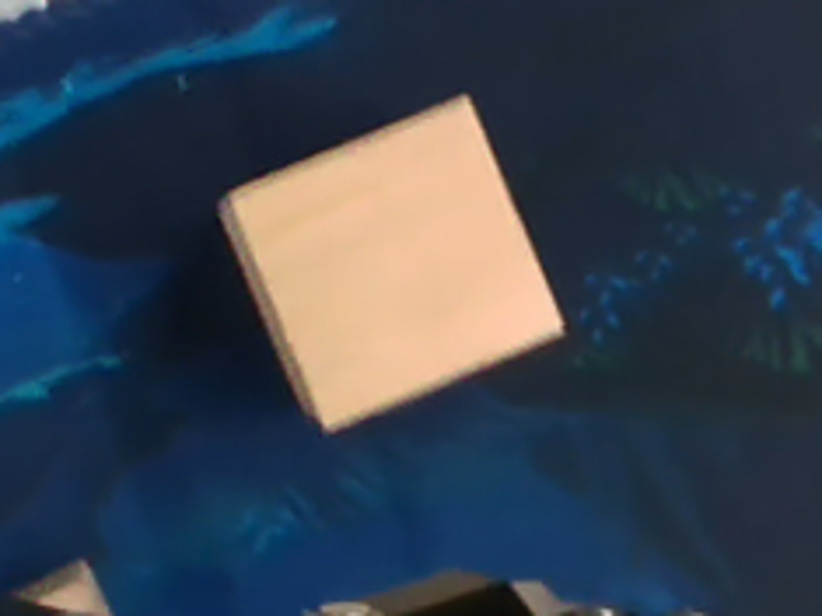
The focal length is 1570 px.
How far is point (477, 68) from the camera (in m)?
0.428
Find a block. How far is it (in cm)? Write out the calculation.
Location: (383, 243)
Edge pixels: (267, 318), (515, 214)
Apparent span = √((515 - 267)² + (318 - 214)²) = 269 px
True span ≈ 6.3 cm
Distance = focal length × true span / apparent span = 1570 × 6.3 / 269 = 36.8 cm
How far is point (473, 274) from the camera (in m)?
0.367
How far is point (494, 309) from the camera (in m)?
0.367
